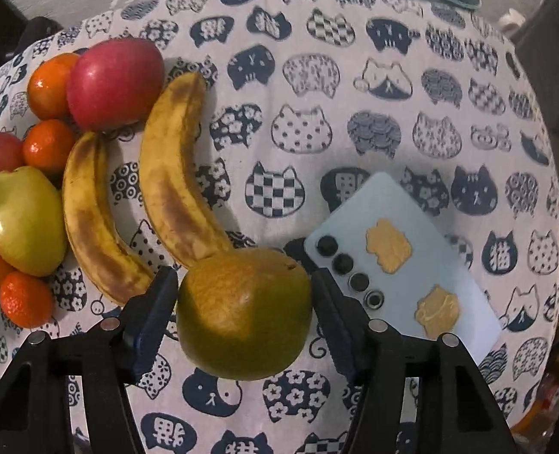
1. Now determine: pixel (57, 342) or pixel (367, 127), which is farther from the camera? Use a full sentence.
For pixel (57, 342) versus pixel (367, 127), the deeper object is pixel (367, 127).
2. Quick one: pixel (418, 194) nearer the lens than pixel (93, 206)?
No
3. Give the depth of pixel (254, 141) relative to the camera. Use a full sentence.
The distance from the camera to pixel (254, 141) is 0.167 m.
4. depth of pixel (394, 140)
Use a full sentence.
In this image, the depth of pixel (394, 140) is roughly 0.168 m.
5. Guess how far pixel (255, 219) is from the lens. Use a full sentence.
The photo places pixel (255, 219) at a depth of 0.164 m.
